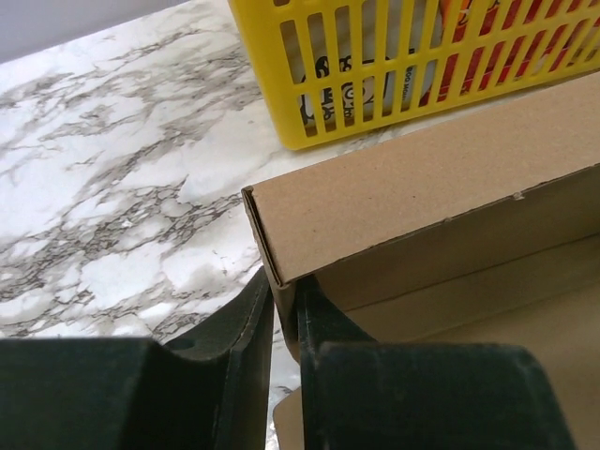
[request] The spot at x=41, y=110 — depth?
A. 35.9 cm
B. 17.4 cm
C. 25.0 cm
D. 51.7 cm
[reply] A
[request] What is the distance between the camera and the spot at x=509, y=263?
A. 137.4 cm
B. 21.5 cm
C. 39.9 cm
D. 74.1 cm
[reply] B
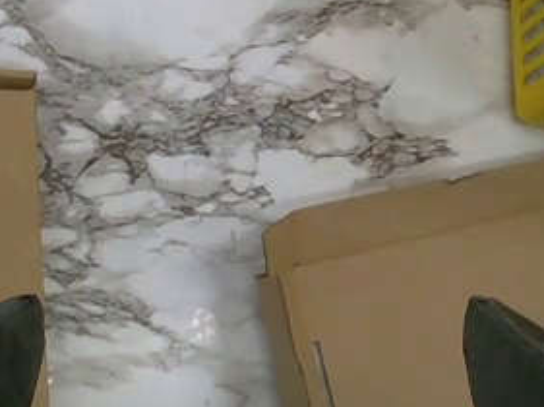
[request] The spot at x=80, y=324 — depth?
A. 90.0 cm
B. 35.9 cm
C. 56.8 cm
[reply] B
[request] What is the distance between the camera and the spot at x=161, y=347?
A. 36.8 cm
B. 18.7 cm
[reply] A
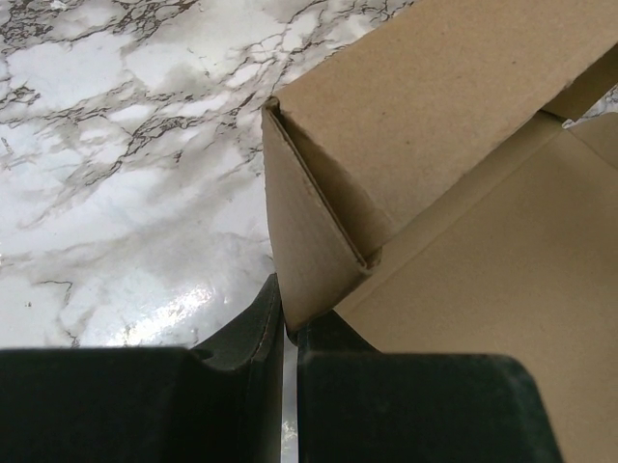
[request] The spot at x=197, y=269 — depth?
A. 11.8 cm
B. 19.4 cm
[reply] B
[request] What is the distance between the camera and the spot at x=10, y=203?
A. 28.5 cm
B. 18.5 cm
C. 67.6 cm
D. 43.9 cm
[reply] B
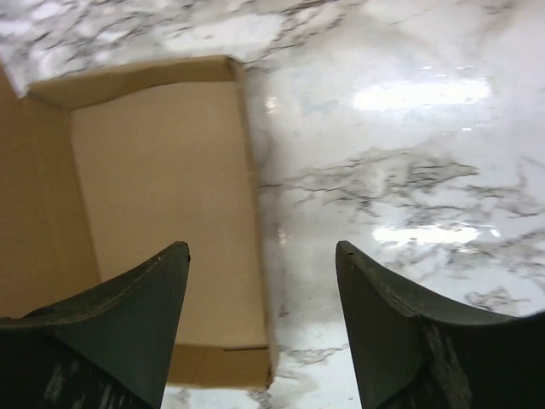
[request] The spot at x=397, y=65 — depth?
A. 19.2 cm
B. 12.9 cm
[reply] A
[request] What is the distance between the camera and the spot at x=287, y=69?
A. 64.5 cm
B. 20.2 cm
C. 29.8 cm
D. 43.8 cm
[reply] B
